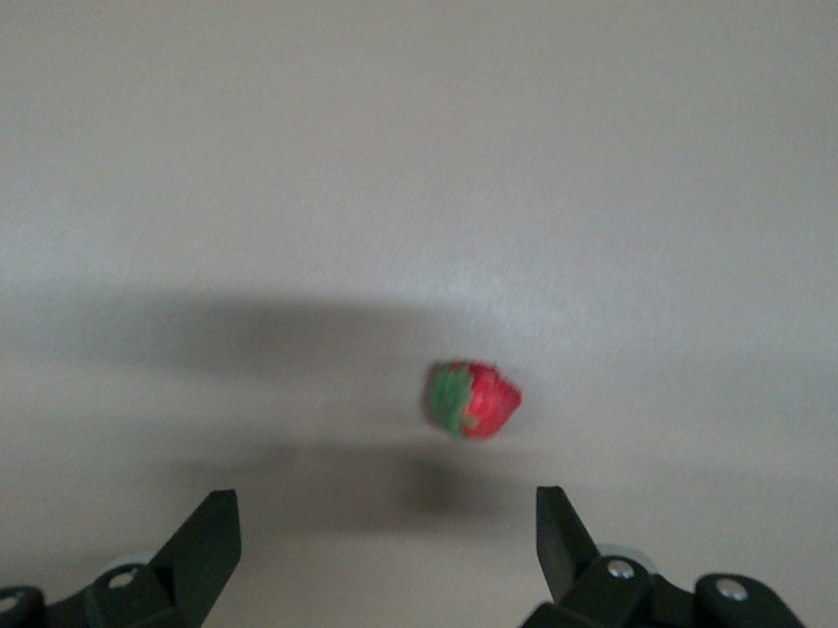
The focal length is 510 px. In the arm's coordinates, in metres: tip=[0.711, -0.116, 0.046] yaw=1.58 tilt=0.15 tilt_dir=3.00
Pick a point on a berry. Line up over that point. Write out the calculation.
Berry: pixel (472, 399)
Going straight down, the gripper lands at: (392, 462)
Error right in the image ≈ 0.030 m
Error up in the image ≈ 0.030 m
Image right, in the arm's axes = (cos(yaw), sin(yaw)) = (cos(1.58), sin(1.58)) = (-0.009, 1.000)
Image up, in the arm's axes = (-sin(yaw), cos(yaw)) = (-1.000, -0.009)
Move = error right × image right + error up × image up = 0.030 × (-0.009, 1.000) + 0.030 × (-1.000, -0.009) = (-0.030, 0.030) m
New position = tip + move = (0.711, -0.116) + (-0.030, 0.030) = (0.681, -0.086) m
Distance to move = √((-0.030)² + 0.030²) = 0.042 m
Already lined up (within 0.02 m)? 0.042 ≥ 0.02, so no
